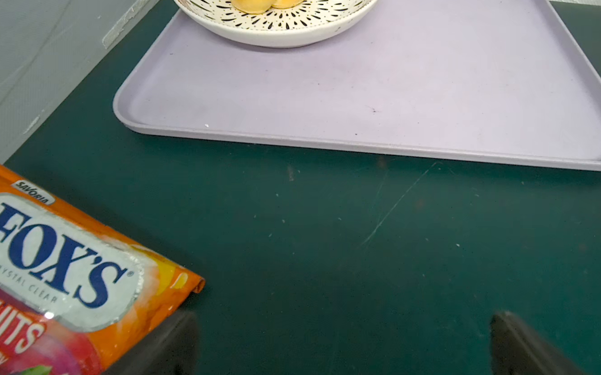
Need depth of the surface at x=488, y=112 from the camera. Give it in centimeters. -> 21.5 cm.
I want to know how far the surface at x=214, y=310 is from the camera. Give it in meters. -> 0.166 m.
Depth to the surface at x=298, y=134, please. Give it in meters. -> 0.220 m.
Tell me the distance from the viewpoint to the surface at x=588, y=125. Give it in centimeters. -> 20.0 cm.
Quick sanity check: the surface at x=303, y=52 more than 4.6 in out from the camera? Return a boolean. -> True
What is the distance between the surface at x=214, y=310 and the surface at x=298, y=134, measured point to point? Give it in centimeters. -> 11.6 cm.
